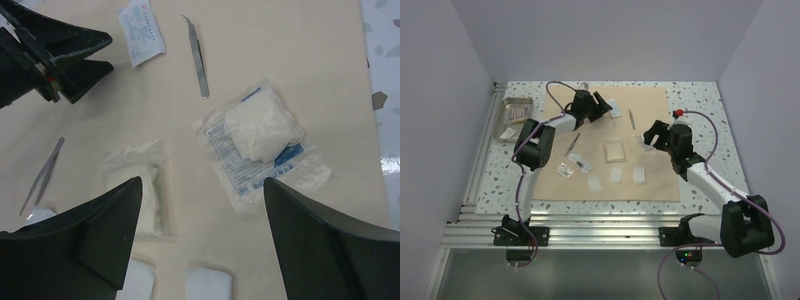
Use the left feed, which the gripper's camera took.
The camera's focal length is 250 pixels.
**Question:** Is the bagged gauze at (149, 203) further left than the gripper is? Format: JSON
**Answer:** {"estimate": true}

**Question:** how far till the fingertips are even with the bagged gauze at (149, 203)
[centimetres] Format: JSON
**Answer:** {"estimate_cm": 5.6}

